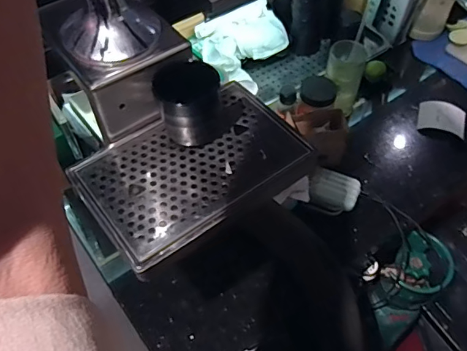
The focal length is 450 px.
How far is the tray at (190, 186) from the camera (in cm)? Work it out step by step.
Edges: (104, 230), (285, 121)
Physical size ≈ 25.3 cm
Size in the image = √((285 − 104)² + (230 − 121)²) = 211 px
Distance from the camera = focal length × physical size / size in the image = 450 × 25.3 / 211 = 54.0 cm
